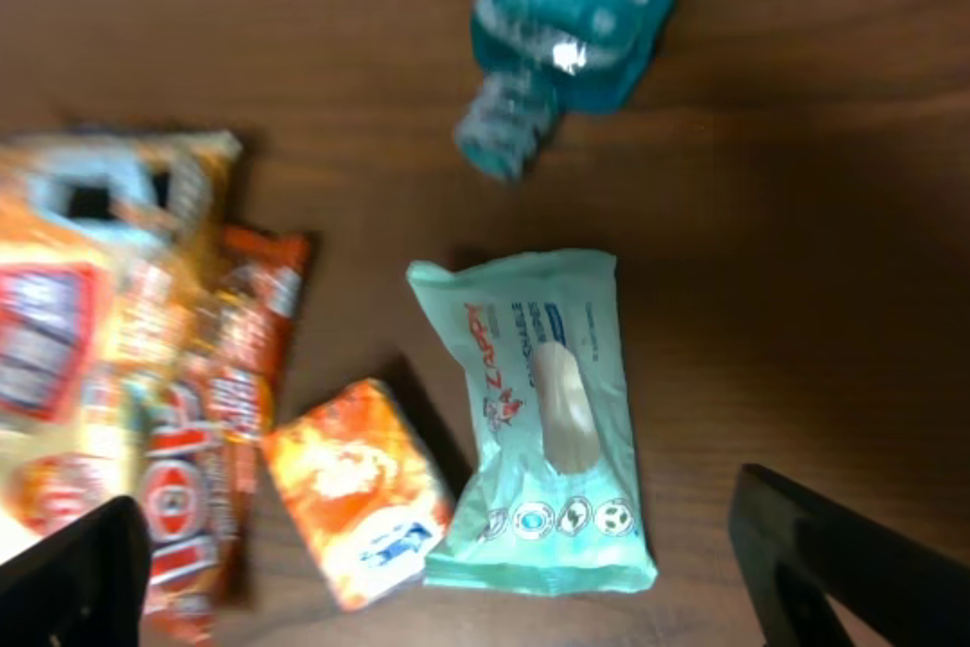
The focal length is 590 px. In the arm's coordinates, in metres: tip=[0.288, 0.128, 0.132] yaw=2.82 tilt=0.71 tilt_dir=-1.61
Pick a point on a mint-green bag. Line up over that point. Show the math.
Mint-green bag: at (546, 531)
Spot straight below the gripper: (490, 502)
Gap right in the picture ~ 0.017 m
Gap up in the picture ~ -0.009 m
Picture right, in the arm's axes = (cos(yaw), sin(yaw)) = (cos(2.82), sin(2.82)) = (-0.949, 0.316)
Picture up, in the arm's axes = (-sin(yaw), cos(yaw)) = (-0.316, -0.949)
Move = gap right * picture right + gap up * picture up = 0.017 * (-0.949, 0.316) + (-0.009) * (-0.316, -0.949) = (-0.013, 0.014) m
New position = tip + move = (0.288, 0.128) + (-0.013, 0.014) = (0.275, 0.142) m
Distance to move = sqrt((-0.013)**2 + 0.014**2) = 0.019 m
Lined up already (within 0.02 m)? 0.019 < 0.02, so yes
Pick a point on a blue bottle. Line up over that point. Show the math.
Blue bottle: at (563, 51)
Spot straight below the gripper: (490, 502)
Gap right in the picture ~ 0.030 m
Gap up in the picture ~ 0.166 m
Picture right, in the arm's axes = (cos(yaw), sin(yaw)) = (cos(2.82), sin(2.82)) = (-0.949, 0.316)
Picture up, in the arm's axes = (-sin(yaw), cos(yaw)) = (-0.316, -0.949)
Move = gap right * picture right + gap up * picture up = 0.030 * (-0.949, 0.316) + 0.166 * (-0.316, -0.949) = (-0.081, -0.148) m
New position = tip + move = (0.288, 0.128) + (-0.081, -0.148) = (0.207, -0.020) m
Distance to move = sqrt((-0.081)**2 + (-0.148)**2) = 0.169 m
Lined up already (within 0.02 m)? 0.169 >= 0.02, so no
